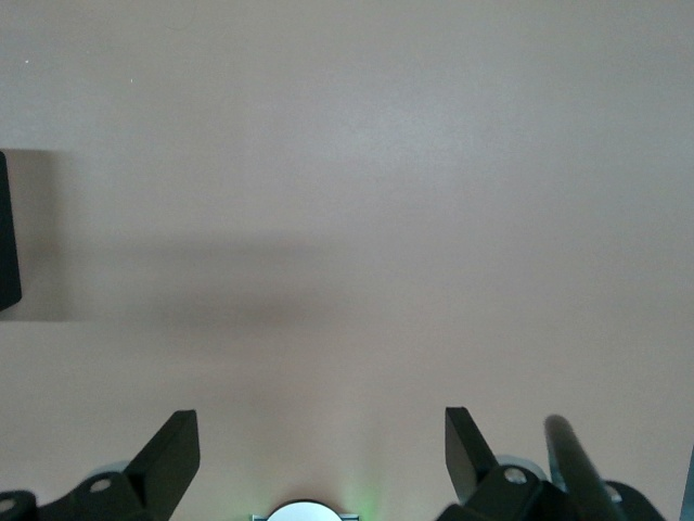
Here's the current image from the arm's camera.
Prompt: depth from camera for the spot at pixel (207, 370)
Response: 66.2 centimetres

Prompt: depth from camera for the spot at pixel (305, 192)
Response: 61.4 centimetres

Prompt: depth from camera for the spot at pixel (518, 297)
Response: 66.0 centimetres

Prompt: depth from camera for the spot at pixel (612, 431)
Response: 71.3 centimetres

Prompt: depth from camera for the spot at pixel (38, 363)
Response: 64.8 centimetres

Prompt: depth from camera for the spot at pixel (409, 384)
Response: 68.1 centimetres

